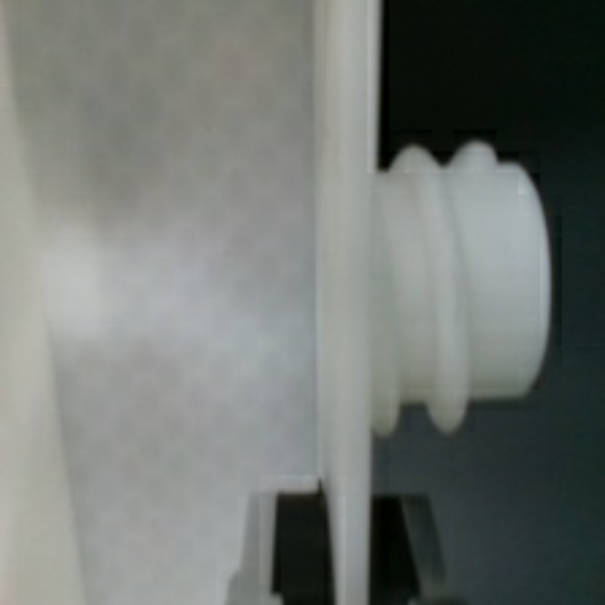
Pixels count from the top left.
The spot at pixel (514, 476) is how far from the camera in centimeters? Tell me briefly.
The camera is 11.4 cm from the spot at pixel (514, 476).
7.3 cm — is the spot at pixel (546, 433) closer than that to the camera? Return a boolean.
false
How much distance separates the camera from the spot at pixel (555, 560) in centimeters? Tell me briefly.
About 12.0 cm from the camera.
In this picture, how far from the camera is the spot at pixel (560, 446) in centimeters? Tell me briefly.
The depth is 11.3 cm.
Give the depth of the spot at pixel (495, 433) relative to the camera. (Unit: centimeters) Tell me briefly.
It's about 11.2 cm away.
